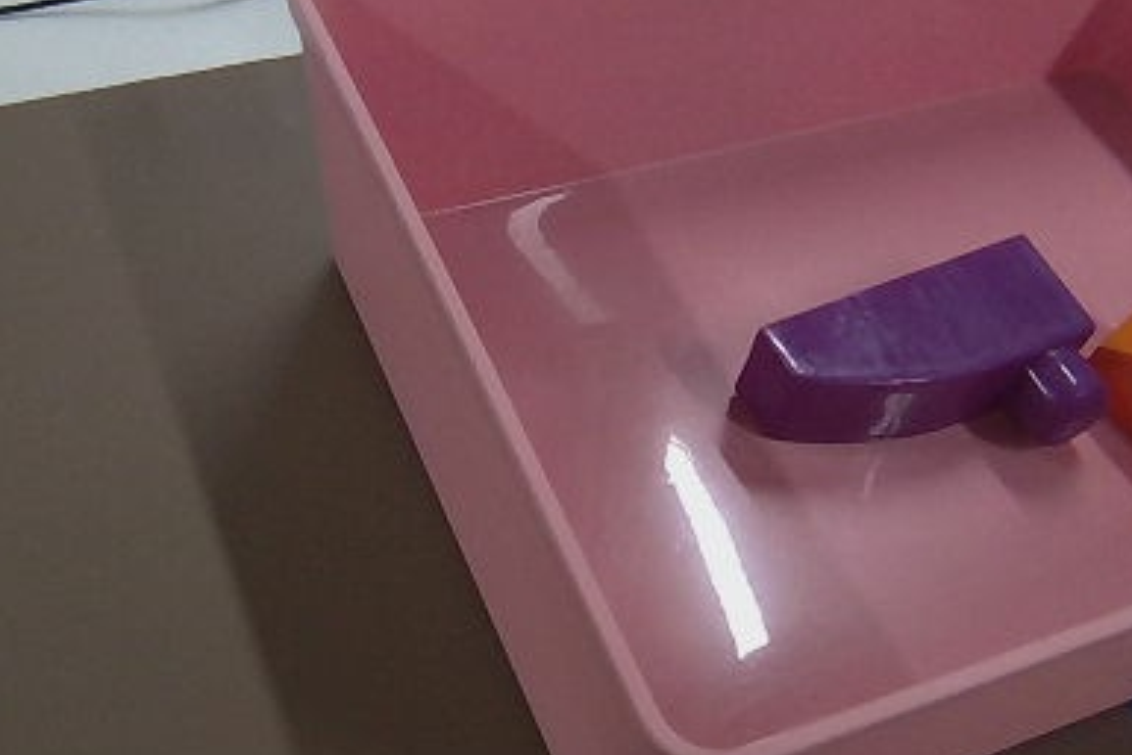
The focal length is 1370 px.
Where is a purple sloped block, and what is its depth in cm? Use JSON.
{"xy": [977, 333], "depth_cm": 38.9}
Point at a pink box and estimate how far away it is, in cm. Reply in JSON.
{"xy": [642, 121], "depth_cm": 44.5}
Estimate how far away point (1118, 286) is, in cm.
45.2
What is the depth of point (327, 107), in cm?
34.1
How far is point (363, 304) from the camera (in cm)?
39.7
